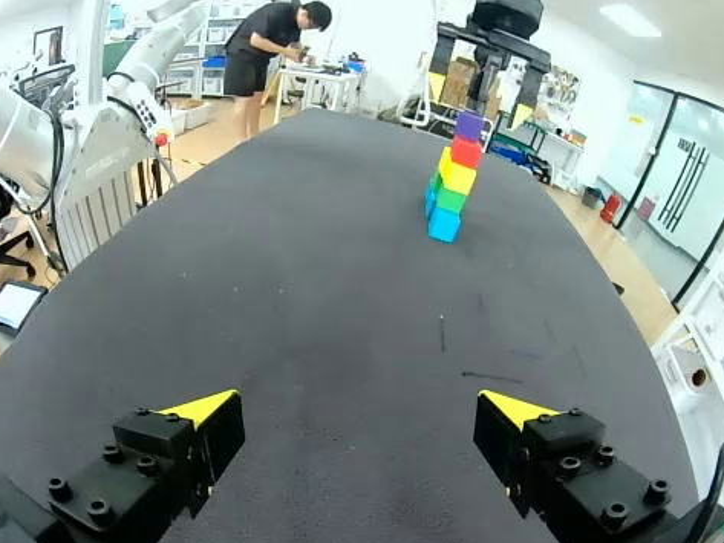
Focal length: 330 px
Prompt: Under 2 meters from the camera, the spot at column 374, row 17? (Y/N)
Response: N

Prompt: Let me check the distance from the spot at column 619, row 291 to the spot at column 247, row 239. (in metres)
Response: The vector from the spot at column 619, row 291 to the spot at column 247, row 239 has a length of 1.15 meters.

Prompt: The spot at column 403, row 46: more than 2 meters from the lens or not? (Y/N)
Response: Y

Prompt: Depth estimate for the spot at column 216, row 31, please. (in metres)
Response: Along the camera's viewing axis, the spot at column 216, row 31 is 3.52 meters out.

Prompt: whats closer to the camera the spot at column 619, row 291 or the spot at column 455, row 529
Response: Between the spot at column 619, row 291 and the spot at column 455, row 529, the lens is nearest to the spot at column 455, row 529.

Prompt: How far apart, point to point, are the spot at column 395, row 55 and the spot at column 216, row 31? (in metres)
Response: The spot at column 216, row 31 lies at a distance from the spot at column 395, row 55 of about 2.76 meters.

